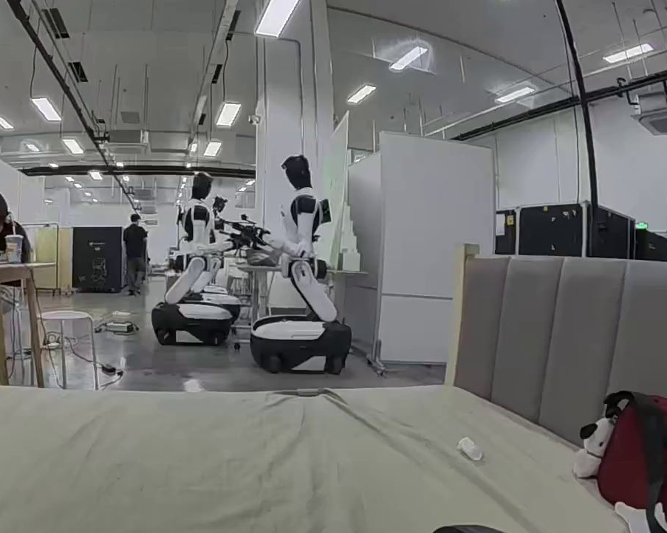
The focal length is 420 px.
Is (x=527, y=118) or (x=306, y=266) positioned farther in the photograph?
(x=527, y=118)

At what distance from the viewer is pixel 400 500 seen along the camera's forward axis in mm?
508

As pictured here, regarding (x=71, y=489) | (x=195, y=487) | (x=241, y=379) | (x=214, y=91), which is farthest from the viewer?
(x=214, y=91)

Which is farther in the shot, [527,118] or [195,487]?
[527,118]

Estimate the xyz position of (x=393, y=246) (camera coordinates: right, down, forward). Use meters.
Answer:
(0.447, -0.147, 3.153)

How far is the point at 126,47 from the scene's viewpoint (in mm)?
6490

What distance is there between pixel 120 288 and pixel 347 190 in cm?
534.9

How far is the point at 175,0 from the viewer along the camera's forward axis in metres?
5.505

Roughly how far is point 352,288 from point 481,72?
6606mm

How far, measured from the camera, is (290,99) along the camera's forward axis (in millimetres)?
5910

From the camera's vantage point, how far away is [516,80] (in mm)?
8129

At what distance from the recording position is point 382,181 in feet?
10.262

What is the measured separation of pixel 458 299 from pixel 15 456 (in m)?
1.075

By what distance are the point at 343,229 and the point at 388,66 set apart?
5.321 m

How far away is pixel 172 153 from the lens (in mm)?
8241

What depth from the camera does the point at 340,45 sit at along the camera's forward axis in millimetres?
6812

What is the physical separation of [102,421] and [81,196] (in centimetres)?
826.3

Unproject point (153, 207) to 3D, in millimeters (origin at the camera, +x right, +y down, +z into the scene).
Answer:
(-3487, -1251, 7753)

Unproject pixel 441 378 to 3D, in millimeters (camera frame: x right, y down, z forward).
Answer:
(817, 774, 3002)

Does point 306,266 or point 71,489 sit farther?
point 306,266

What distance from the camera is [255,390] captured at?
2.411 metres

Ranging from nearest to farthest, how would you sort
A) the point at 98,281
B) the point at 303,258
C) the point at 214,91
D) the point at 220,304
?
the point at 303,258
the point at 220,304
the point at 98,281
the point at 214,91

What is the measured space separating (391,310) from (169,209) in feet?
20.118
